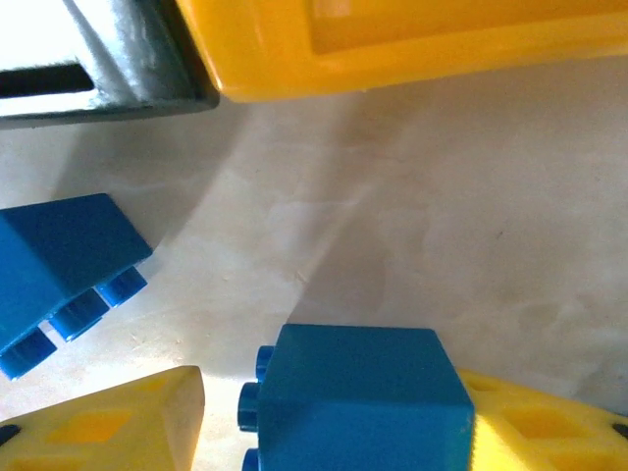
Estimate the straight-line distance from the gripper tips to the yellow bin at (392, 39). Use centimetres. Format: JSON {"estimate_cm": 7.6}
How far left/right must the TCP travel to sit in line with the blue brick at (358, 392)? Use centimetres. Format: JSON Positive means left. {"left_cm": -0.7}
